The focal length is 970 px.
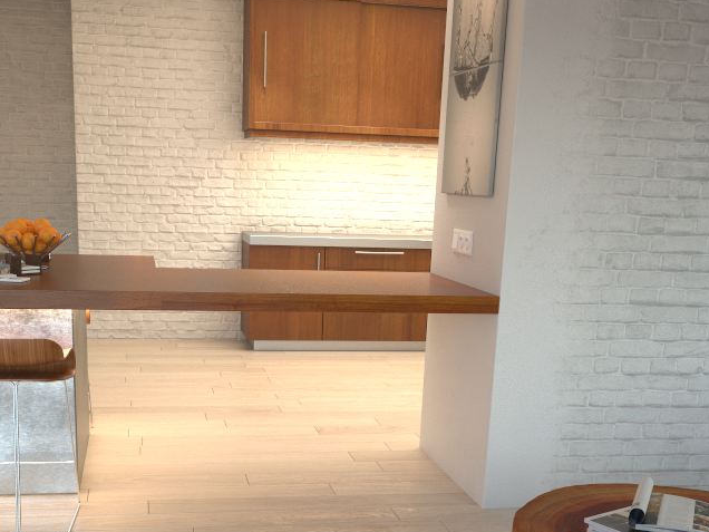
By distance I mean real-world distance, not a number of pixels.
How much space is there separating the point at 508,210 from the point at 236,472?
1.73 m

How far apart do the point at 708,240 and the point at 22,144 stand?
273 inches

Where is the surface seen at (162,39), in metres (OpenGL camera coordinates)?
(-1.51, 1.74, -8.01)

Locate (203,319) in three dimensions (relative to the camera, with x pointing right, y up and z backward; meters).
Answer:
(-1.28, -0.45, -8.26)

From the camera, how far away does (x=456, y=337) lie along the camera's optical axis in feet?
15.0

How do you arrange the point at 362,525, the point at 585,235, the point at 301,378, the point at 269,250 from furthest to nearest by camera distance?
the point at 269,250 > the point at 301,378 > the point at 585,235 > the point at 362,525

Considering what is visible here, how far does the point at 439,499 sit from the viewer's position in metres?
4.23

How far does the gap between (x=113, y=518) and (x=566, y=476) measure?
1.95 meters

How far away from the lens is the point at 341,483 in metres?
4.40

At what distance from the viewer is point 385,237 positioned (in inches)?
321

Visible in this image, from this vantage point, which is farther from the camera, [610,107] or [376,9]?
[376,9]

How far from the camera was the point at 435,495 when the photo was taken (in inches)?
168

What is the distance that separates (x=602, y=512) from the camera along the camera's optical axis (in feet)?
9.12

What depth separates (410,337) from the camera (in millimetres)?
8035

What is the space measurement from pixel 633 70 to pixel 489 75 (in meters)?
0.56

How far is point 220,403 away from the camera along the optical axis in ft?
19.4

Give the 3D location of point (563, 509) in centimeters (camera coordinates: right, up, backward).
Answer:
(62, -71, -280)

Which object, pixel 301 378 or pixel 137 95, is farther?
pixel 137 95

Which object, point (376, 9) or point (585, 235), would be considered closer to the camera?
point (585, 235)

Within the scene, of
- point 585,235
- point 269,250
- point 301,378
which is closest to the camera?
point 585,235

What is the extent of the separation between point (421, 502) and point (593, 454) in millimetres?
778

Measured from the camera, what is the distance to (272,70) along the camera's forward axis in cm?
779

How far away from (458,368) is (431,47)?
13.7ft
